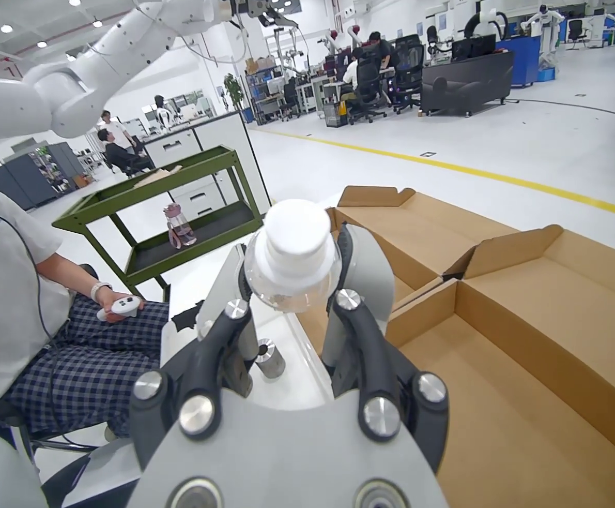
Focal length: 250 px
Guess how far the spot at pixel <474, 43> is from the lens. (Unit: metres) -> 2.927 metres.
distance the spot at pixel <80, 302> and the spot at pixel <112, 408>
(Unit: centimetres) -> 34.4 centimetres.
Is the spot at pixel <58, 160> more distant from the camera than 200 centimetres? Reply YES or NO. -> YES.
